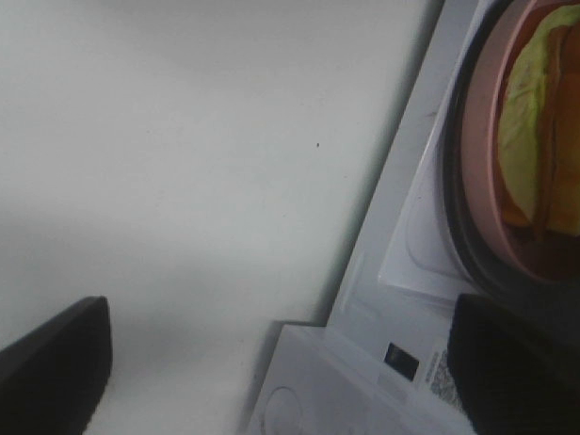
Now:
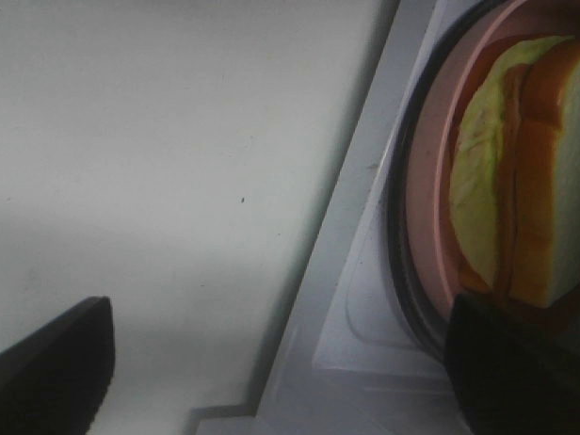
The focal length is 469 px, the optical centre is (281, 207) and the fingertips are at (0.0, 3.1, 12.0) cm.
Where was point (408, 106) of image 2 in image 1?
[463, 62]
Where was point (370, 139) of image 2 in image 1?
[429, 92]
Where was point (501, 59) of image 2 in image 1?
[545, 21]
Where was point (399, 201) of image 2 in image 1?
[454, 145]
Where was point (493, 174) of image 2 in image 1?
[536, 120]
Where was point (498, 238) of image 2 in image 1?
[540, 178]
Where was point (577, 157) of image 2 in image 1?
out of view
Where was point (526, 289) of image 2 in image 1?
[562, 221]
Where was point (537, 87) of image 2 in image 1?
[575, 45]
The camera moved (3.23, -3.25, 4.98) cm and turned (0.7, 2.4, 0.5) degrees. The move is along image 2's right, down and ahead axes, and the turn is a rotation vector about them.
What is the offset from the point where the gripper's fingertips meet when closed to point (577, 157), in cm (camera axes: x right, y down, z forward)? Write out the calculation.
In image 1: out of view, so can't triangulate
Depth ≈ 23.9 cm
Right of the camera ≈ 14.9 cm
Down from the camera ≈ -2.5 cm
Offset = (right, down, depth) - fingertips = (14.9, -2.5, 23.9) - (0.0, 3.1, 12.0) = (14.9, -5.6, 11.9) cm
Would closing now pinch that exact spot? no
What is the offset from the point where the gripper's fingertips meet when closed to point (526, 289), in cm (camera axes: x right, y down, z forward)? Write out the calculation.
In image 1: (562, 221)
Lens distortion: small
With the camera's turn undone = (562, 221) rotated by (-0.7, -2.4, -0.5) degrees = (536, 224)
Parallax in y = 224 - 289 = -65 px
Pixels from centre = 224 - 207 = 17 px
Depth = (focal length · move down - pixels from centre · move ahead) / parallax = (469 · (-3.25) - 17 · 4.98) / (-65) = (-1524.25 - 84.66) / (-65) = -1608.91 / (-65) = 24.8 cm
Right of the camera ≈ 12.8 cm
Down from the camera ≈ 4.3 cm
Offset = (right, down, depth) - fingertips = (12.8, 4.3, 24.8) - (0.0, 3.1, 12.0) = (12.8, 1.2, 12.8) cm
Would closing now pinch that exact spot? no
